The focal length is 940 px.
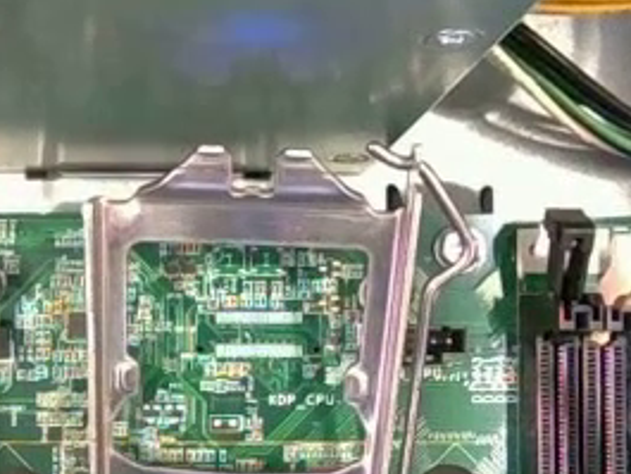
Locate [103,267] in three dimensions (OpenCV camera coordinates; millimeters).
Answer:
(-32, 5, 141)

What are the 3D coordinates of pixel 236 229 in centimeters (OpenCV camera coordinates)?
(-1.2, -0.1, 14.0)

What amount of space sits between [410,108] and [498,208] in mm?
55

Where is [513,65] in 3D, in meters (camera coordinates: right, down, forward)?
(0.032, -0.028, 0.166)

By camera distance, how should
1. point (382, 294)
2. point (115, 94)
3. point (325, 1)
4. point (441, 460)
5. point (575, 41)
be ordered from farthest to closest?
point (575, 41)
point (441, 460)
point (382, 294)
point (115, 94)
point (325, 1)

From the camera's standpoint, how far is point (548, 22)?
0.187m

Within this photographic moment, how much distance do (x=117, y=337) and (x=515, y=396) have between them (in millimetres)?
70

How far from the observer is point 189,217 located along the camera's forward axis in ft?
0.452

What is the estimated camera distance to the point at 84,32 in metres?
0.098

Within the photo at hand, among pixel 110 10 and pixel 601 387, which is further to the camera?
pixel 601 387

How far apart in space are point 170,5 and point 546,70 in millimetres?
90

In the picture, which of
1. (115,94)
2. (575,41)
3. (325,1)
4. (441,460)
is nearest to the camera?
(325,1)

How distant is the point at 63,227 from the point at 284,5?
8.3 cm

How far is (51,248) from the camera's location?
0.526ft

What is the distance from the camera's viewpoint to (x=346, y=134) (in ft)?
0.483

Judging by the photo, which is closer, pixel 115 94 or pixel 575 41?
pixel 115 94

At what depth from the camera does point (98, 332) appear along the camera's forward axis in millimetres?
152

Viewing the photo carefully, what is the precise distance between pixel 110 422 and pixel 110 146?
47 millimetres

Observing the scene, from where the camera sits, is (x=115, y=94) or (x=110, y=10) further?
(x=115, y=94)

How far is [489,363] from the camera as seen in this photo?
16.9 centimetres

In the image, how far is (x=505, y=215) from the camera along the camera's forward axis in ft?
0.593

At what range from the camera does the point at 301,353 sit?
0.164 meters

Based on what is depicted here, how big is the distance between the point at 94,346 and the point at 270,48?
68 mm
